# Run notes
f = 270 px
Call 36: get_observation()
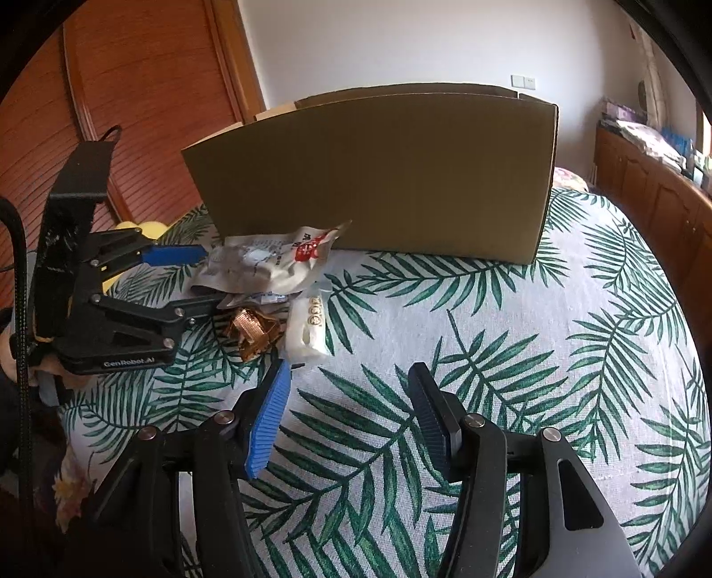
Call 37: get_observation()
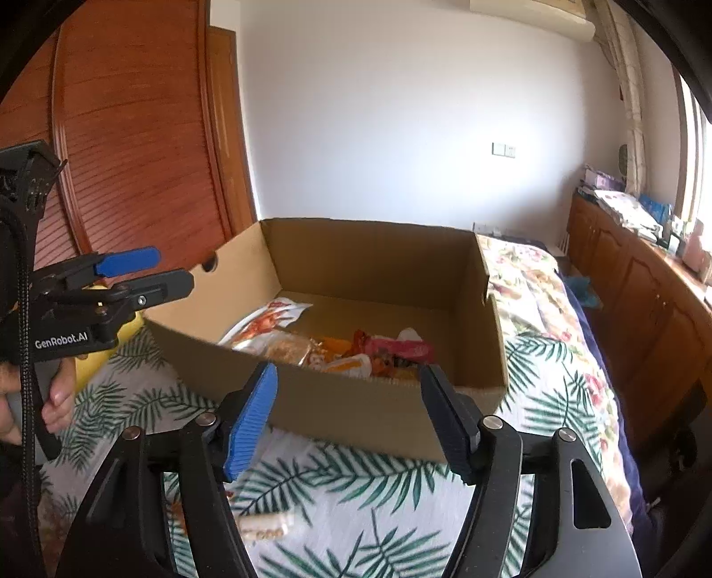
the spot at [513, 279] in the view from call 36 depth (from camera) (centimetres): 17.1
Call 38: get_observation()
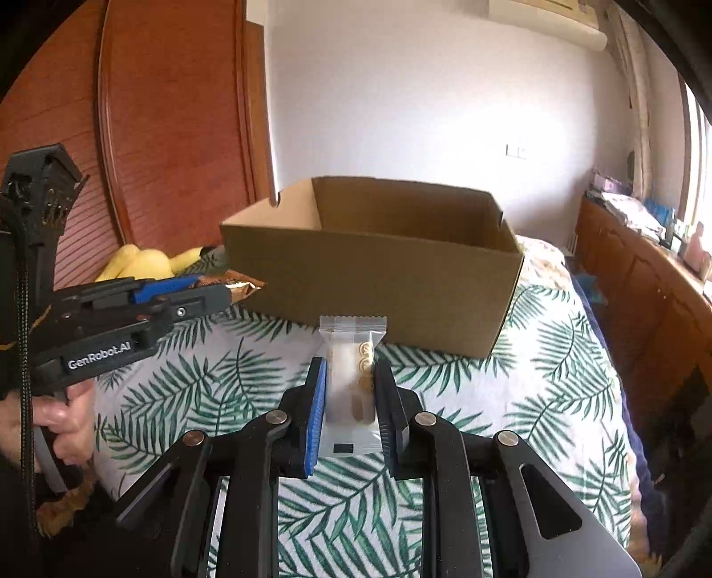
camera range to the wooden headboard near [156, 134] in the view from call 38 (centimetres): 65.0
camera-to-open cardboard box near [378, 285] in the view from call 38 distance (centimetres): 24.6
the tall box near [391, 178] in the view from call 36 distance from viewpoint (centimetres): 16.8
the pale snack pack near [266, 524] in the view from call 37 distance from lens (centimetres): 15.2
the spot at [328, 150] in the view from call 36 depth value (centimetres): 16.6
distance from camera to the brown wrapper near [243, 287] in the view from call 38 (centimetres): 18.1
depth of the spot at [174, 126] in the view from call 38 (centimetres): 71.0
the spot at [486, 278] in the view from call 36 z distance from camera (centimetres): 17.8
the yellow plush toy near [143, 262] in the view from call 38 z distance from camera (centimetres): 60.0
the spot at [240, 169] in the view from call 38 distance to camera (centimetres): 112.7
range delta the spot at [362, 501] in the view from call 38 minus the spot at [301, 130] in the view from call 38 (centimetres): -176.0
